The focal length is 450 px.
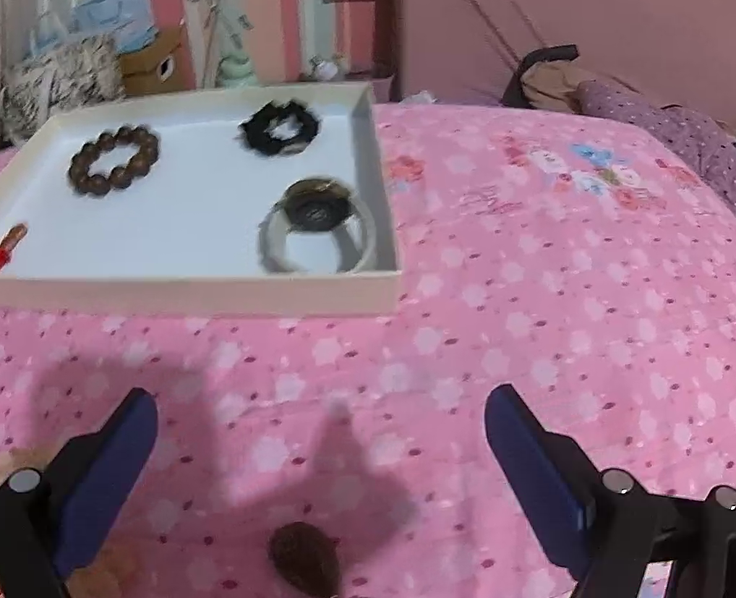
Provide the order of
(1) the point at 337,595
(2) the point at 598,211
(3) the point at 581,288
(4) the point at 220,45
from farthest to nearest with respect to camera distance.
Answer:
(4) the point at 220,45 → (2) the point at 598,211 → (3) the point at 581,288 → (1) the point at 337,595

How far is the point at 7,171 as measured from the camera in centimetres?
28.7

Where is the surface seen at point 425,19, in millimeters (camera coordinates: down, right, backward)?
(-630, 148, -871)

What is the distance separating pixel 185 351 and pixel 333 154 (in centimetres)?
20.6

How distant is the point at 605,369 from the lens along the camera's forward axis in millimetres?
219

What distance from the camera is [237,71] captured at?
3.156 feet

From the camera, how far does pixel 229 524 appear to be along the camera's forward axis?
166 millimetres

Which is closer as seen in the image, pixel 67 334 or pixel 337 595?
pixel 337 595

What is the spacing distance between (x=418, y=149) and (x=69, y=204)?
29.6 centimetres

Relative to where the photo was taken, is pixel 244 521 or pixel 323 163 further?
pixel 323 163

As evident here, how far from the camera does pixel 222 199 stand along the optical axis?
0.308 meters

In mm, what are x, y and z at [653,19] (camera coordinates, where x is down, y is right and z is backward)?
(-768, 859, -900)

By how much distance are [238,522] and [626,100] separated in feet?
3.325

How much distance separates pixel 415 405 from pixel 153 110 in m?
0.361

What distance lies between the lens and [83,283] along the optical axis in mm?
213

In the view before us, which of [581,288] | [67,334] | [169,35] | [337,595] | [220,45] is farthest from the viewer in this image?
[220,45]

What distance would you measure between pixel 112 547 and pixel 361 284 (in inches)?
6.94

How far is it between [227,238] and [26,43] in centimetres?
86.8

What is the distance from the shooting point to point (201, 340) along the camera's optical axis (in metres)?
0.229

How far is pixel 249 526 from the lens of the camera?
16.6cm

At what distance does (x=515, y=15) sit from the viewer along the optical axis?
88.4cm

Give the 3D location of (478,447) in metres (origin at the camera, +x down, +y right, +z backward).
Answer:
(0.069, 0.052, -0.195)
